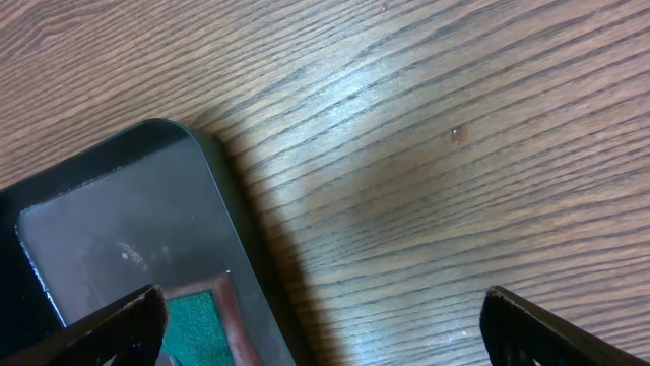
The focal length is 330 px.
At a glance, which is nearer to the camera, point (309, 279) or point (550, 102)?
point (550, 102)

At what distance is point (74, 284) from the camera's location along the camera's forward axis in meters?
0.236

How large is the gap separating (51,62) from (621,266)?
36.9 centimetres

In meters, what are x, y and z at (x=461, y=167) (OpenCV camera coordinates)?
(0.080, -0.008, 0.189)

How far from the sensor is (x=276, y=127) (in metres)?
0.200

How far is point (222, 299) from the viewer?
215mm

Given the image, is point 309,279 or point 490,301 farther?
point 309,279

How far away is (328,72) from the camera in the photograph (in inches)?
7.50

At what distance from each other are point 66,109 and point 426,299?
0.264m

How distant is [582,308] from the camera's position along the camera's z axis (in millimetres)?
192

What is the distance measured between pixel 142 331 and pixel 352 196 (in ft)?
0.449

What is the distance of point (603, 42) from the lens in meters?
0.169

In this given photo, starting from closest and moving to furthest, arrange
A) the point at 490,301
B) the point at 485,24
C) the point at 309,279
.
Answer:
the point at 490,301
the point at 485,24
the point at 309,279

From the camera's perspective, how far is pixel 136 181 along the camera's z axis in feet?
0.705

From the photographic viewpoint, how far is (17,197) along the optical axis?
211 millimetres

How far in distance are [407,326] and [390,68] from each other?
15.9 centimetres

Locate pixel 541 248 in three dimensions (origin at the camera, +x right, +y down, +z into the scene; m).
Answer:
(0.128, 0.039, 0.190)

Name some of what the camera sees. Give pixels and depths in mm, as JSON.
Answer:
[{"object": "sponge", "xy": [193, 325], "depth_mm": 206}]
